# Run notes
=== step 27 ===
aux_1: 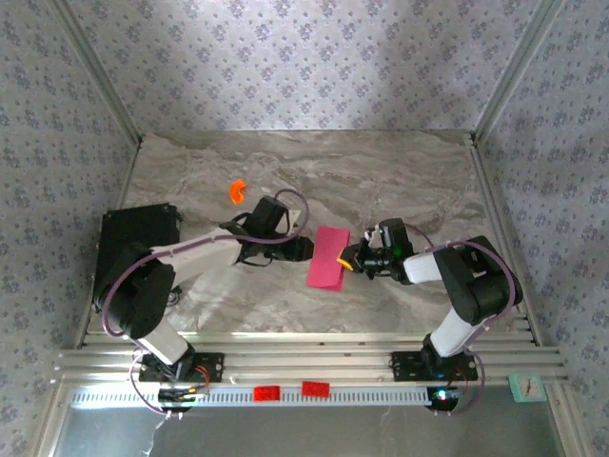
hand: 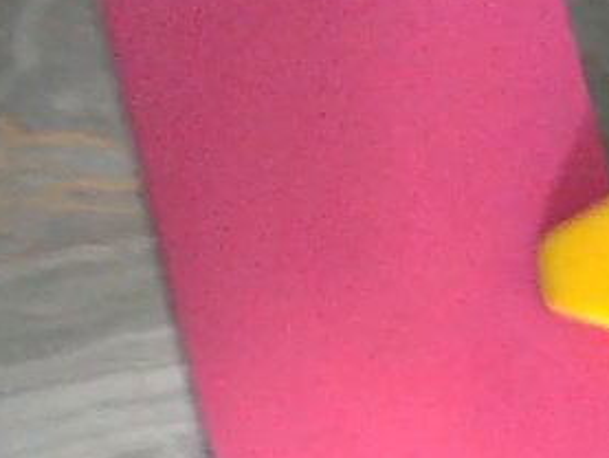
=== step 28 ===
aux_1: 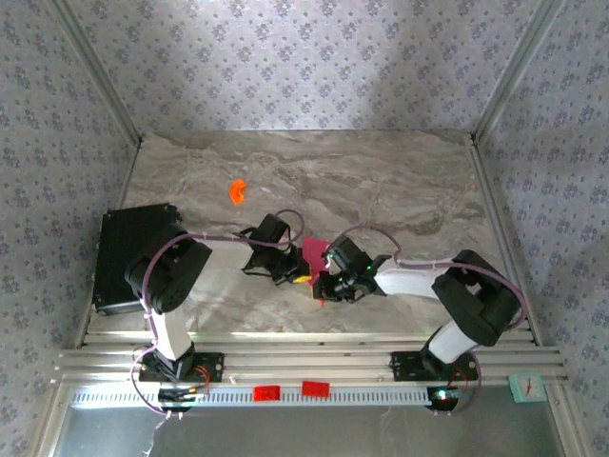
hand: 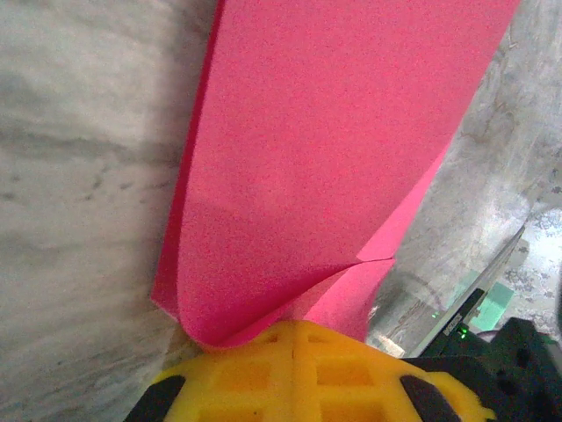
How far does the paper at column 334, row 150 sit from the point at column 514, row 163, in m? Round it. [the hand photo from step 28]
0.22 m
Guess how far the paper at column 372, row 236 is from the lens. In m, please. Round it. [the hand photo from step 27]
0.18 m
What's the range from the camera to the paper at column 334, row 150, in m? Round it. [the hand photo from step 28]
0.07 m
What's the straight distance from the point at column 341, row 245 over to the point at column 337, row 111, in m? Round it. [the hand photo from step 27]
0.03 m
